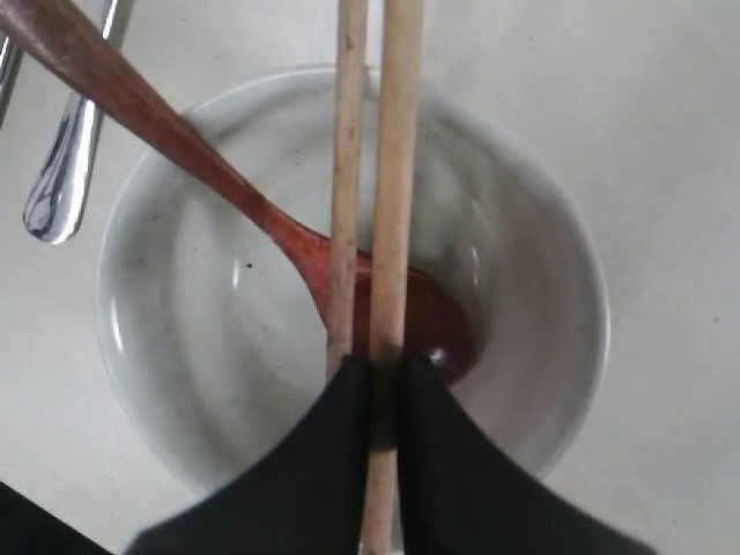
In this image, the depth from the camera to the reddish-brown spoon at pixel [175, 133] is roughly 129 mm.
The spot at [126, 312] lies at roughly 155 mm from the camera.
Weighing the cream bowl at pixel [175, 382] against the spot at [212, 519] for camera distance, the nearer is the spot at [212, 519].
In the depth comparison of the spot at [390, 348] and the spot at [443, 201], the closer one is the spot at [390, 348].
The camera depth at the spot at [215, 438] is 175 mm.
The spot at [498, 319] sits 178 mm from the camera.
